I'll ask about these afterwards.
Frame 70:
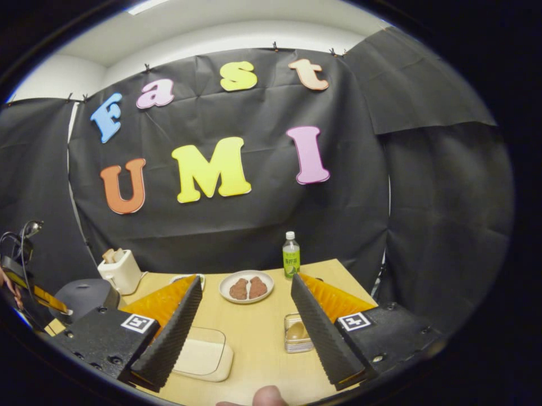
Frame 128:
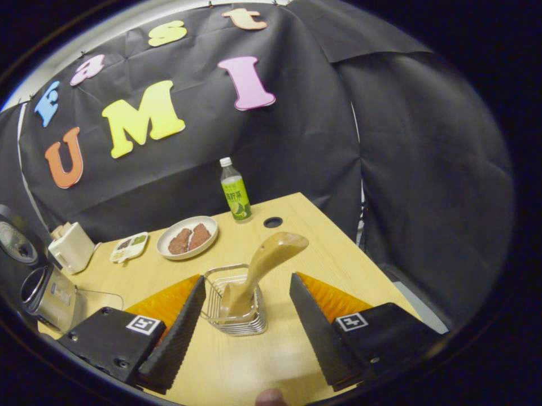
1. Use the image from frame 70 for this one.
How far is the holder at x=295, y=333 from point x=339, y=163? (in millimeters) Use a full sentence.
As the crow flies, the holder at x=295, y=333 to point x=339, y=163 is 832 mm.
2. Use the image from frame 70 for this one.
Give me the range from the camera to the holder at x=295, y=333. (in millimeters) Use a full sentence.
The range from the camera to the holder at x=295, y=333 is 297 mm.
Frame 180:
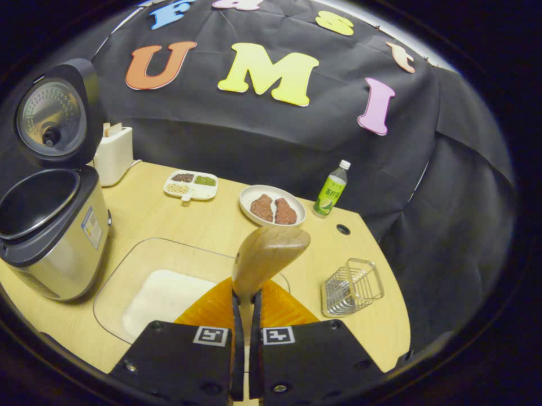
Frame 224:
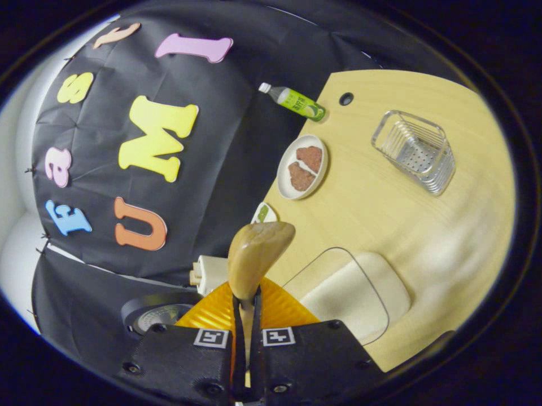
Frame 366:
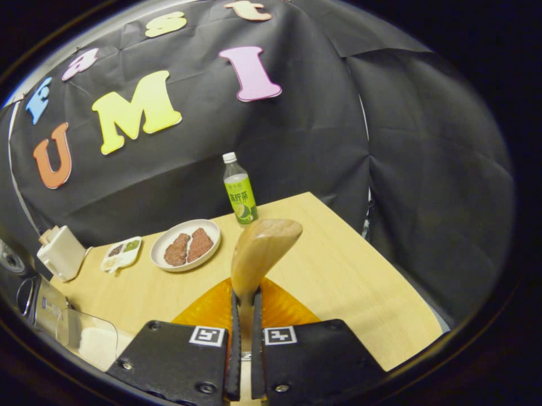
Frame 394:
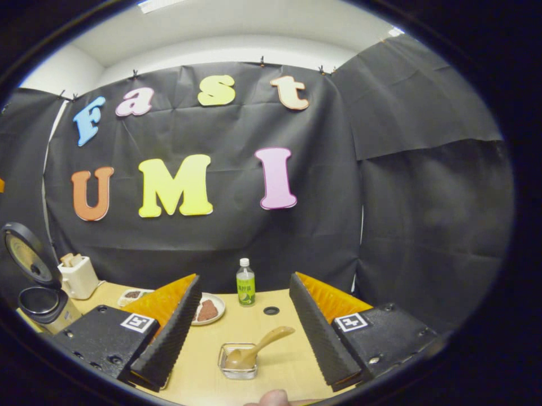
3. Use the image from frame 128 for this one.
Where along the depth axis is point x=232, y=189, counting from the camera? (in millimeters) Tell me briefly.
Looking through the camera, point x=232, y=189 is about 484 mm away.
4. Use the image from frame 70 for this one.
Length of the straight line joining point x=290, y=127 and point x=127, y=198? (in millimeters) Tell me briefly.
Going straight from point x=290, y=127 to point x=127, y=198 covers 932 mm.
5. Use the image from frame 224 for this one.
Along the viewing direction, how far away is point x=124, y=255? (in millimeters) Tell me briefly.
Point x=124, y=255 appears at a camera distance of 698 mm.
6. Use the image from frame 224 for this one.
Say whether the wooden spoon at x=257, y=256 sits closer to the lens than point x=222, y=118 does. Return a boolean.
True
